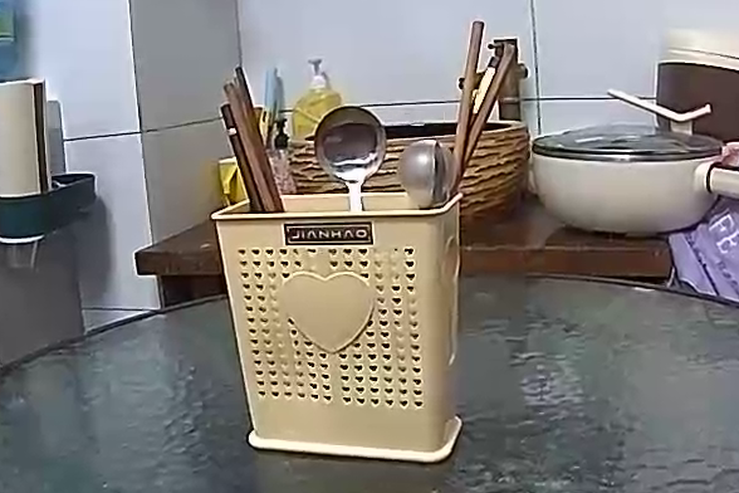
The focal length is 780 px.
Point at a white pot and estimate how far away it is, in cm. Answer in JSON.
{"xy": [621, 180], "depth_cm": 96.4}
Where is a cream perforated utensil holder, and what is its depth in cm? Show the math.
Position in the image: (347, 331)
Edge pixels: (235, 328), (455, 327)
Size in the image = √((455 − 235)² + (328 − 327)²) = 220 px
Physical size ≈ 13.6 cm
Depth = focal length × physical size / size in the image = 780 × 13.6 / 220 = 48.2 cm
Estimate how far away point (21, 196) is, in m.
1.053
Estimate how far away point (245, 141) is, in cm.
51.4
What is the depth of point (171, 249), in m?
1.204
